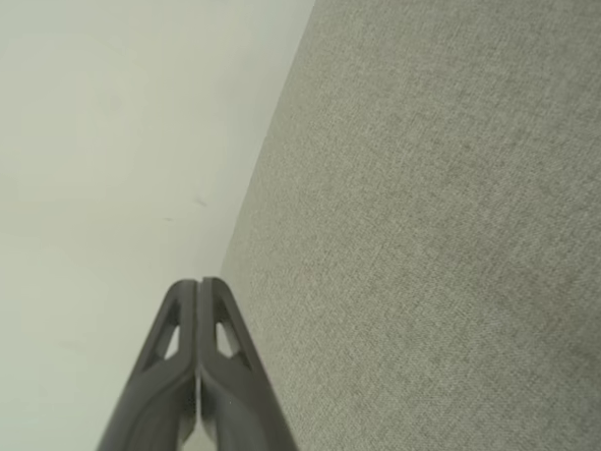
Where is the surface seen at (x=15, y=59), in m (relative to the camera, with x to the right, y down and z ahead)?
(-0.317, -0.187, 0.520)

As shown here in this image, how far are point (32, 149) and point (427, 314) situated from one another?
525 millimetres

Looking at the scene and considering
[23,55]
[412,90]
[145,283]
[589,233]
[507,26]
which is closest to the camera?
[589,233]

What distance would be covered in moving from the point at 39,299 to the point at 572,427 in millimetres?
667

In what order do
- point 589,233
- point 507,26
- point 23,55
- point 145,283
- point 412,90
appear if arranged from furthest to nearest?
point 145,283 → point 23,55 → point 412,90 → point 507,26 → point 589,233

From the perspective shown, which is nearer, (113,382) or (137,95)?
(137,95)

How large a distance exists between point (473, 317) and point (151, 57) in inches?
19.02

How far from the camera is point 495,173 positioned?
0.208 meters

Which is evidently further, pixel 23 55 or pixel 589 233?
pixel 23 55

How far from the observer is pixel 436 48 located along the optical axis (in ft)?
0.846

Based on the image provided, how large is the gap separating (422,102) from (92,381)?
684 mm

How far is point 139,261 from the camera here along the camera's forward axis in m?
0.664

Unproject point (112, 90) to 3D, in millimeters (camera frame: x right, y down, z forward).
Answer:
(-218, -158, 560)

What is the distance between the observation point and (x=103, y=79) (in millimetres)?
553

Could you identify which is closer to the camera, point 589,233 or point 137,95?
point 589,233

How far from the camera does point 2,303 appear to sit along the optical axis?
64.3 centimetres

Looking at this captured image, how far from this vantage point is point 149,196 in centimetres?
62.8

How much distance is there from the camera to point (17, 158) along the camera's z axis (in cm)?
56.4

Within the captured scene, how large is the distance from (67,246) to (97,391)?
0.263 metres

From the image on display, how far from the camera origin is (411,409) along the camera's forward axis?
21.6 centimetres

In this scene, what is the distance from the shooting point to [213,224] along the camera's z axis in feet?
2.187

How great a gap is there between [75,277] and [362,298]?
518 millimetres

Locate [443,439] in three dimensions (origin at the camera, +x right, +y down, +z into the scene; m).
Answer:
(0.053, 0.081, 0.198)
